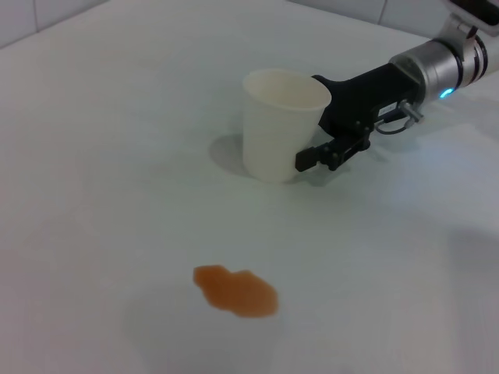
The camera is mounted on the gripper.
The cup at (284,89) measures 6.2 cm across.
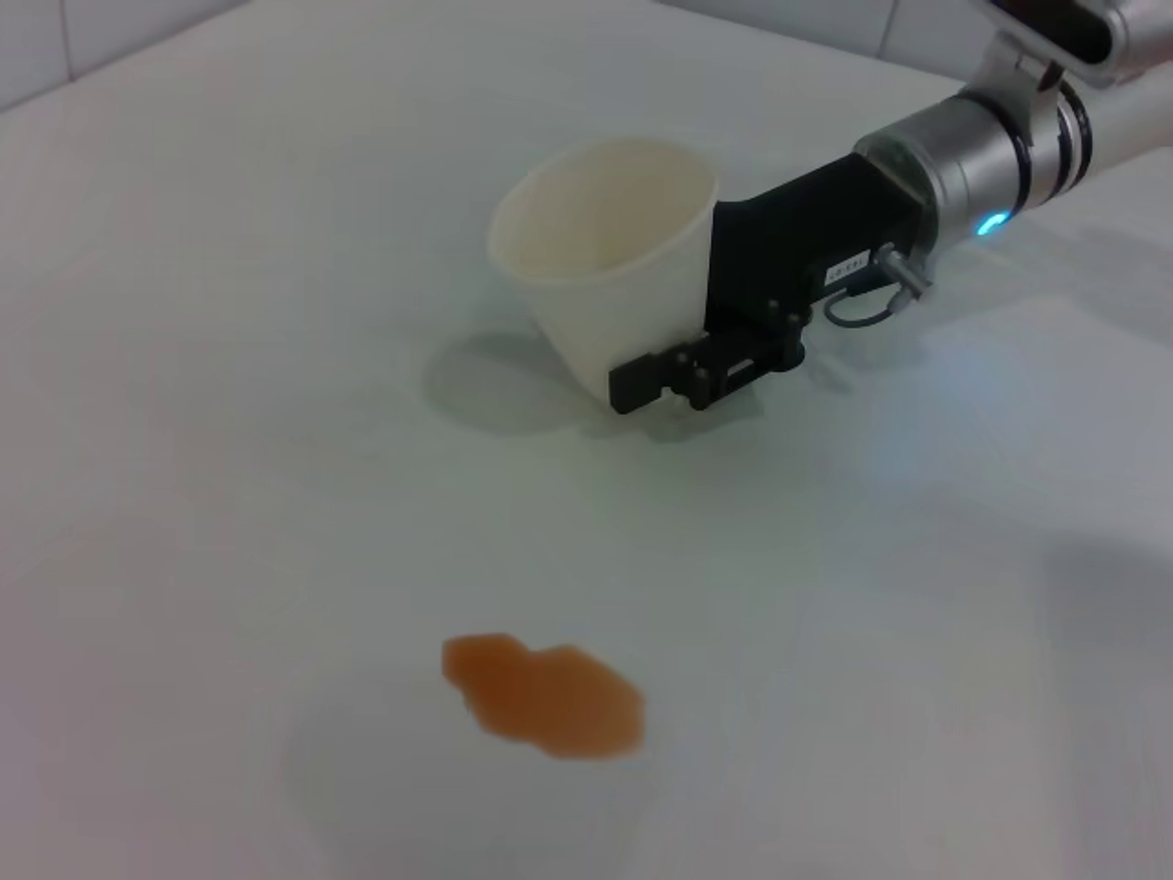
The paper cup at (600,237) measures 7.7 cm across.
